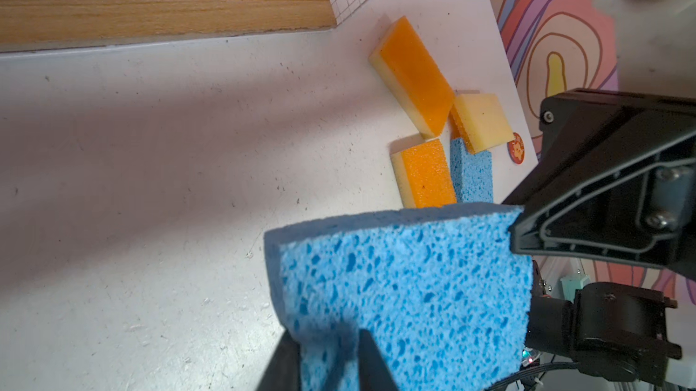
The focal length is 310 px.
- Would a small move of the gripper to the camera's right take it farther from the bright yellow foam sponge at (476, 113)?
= no
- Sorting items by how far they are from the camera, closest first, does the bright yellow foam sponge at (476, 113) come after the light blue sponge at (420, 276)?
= yes
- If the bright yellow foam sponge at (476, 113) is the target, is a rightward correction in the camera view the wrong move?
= no
